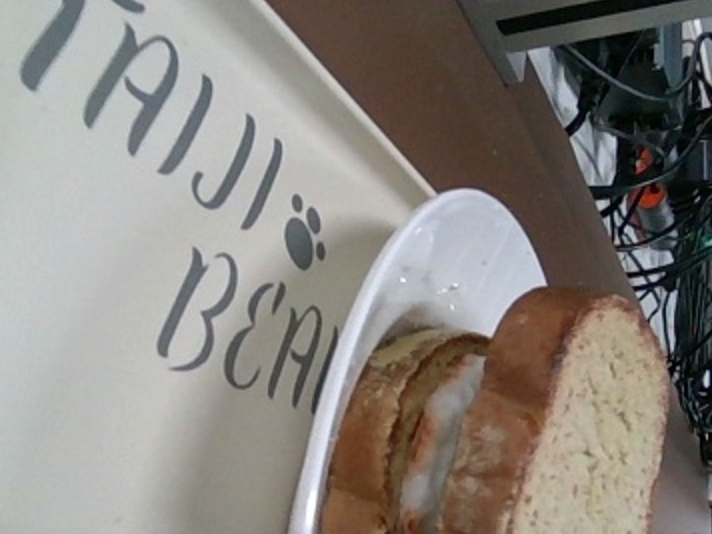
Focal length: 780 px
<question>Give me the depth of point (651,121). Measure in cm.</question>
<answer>about 58.3 centimetres</answer>
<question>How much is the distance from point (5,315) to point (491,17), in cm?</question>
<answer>about 26.4 centimetres</answer>
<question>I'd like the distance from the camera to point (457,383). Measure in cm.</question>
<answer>about 19.6 centimetres</answer>
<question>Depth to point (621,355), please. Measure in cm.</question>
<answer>about 20.5 centimetres</answer>
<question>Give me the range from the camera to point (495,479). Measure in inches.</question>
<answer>about 6.5 inches</answer>
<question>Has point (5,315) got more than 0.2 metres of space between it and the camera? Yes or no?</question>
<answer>no</answer>
